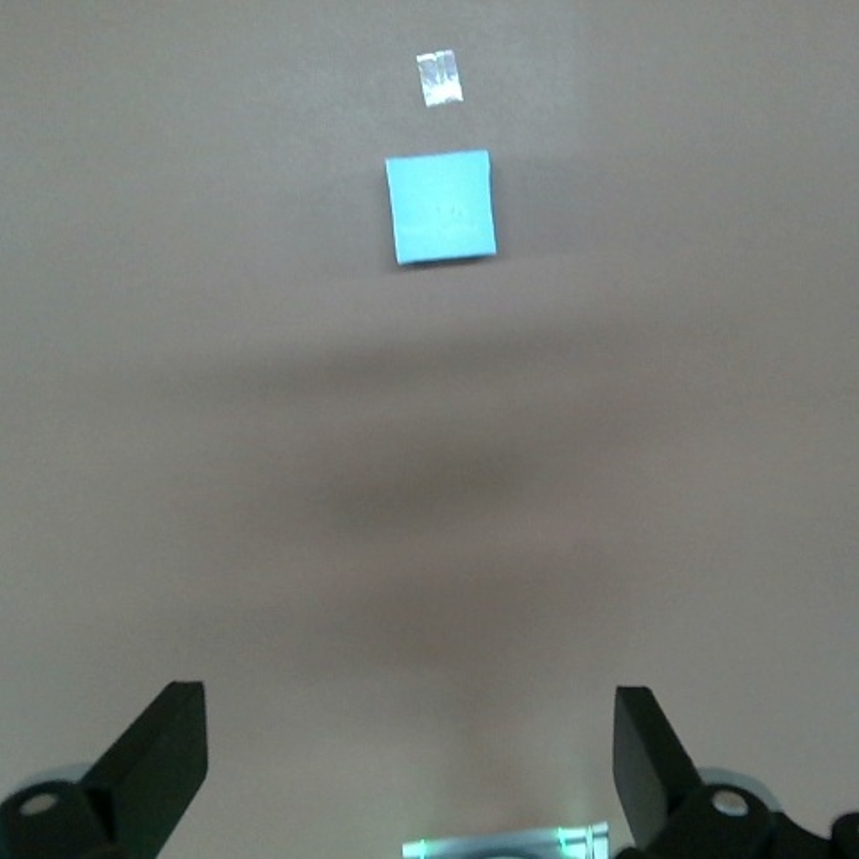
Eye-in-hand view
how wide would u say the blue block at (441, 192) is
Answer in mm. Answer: 65mm
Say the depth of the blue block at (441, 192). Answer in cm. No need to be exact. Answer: 46cm
